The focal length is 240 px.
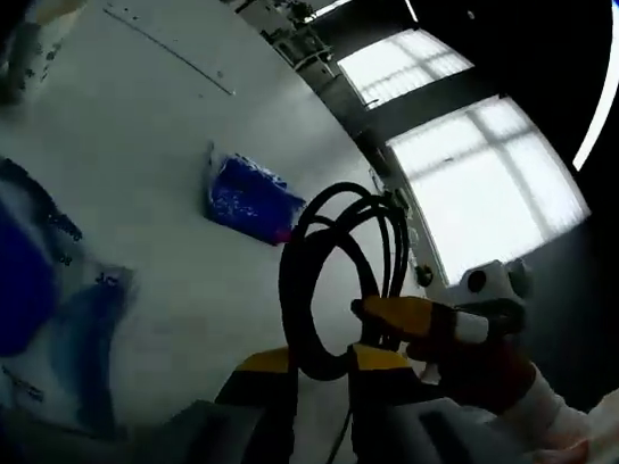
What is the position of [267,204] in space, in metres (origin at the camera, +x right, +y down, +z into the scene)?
(-0.049, -0.033, 0.281)

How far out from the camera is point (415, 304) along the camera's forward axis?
141 millimetres

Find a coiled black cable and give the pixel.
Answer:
(339, 272)

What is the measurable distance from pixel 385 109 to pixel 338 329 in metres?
3.092

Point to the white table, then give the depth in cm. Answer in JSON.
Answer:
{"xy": [146, 141], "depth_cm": 17.3}

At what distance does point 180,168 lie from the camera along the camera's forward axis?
20.2cm

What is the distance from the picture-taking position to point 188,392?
12.2cm

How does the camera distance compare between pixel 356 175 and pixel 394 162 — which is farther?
pixel 394 162

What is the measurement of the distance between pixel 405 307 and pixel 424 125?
9.399 ft

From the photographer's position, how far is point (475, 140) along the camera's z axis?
2026 mm

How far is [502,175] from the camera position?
5.832 ft

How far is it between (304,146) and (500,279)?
1.531ft

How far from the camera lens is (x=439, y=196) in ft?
6.991

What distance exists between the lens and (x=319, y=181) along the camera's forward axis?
20.02 inches

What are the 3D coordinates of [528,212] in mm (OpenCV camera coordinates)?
(2030, -213, 1541)

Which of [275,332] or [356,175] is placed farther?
[356,175]

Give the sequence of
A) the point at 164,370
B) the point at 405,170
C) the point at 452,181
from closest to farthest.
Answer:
the point at 164,370 → the point at 452,181 → the point at 405,170

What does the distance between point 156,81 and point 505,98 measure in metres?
3.401

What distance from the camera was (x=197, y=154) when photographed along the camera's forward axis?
0.229 meters
